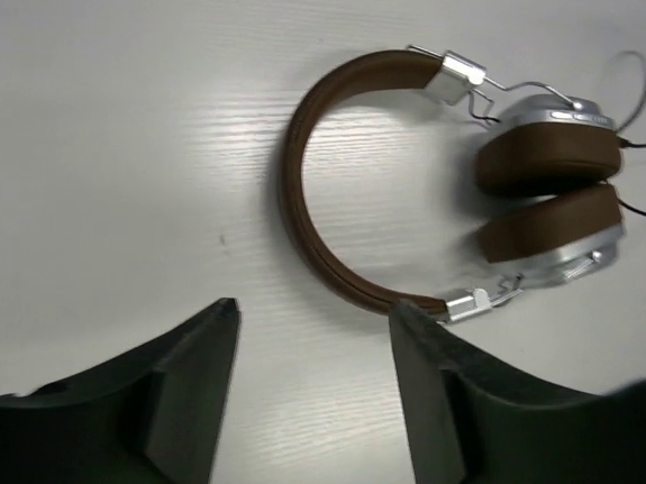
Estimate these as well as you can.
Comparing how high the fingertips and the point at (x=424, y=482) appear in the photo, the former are higher.
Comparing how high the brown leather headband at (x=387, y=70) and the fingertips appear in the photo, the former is higher.
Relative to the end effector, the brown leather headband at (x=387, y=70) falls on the right.
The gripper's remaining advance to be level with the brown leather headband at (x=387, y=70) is 6.1in.
